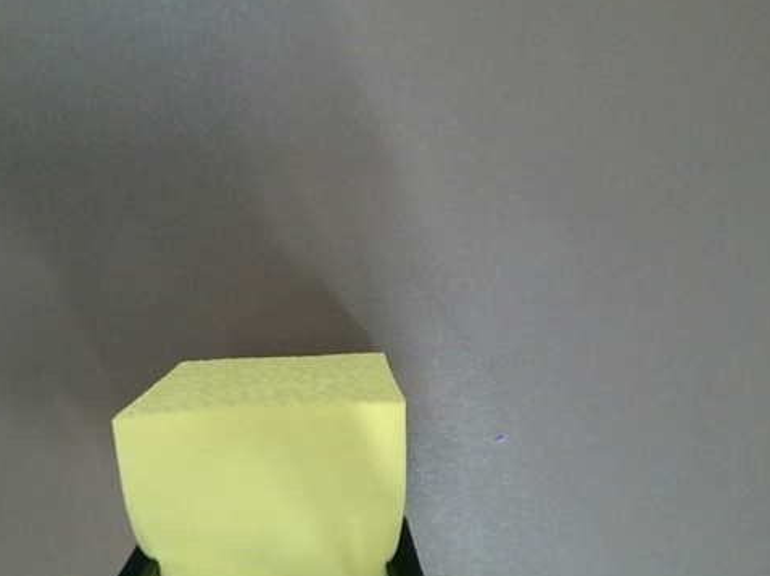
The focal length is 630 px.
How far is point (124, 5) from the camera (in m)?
0.185
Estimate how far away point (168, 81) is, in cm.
18.7
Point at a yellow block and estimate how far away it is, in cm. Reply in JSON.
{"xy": [263, 465], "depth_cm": 12.4}
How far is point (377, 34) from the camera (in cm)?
18.7
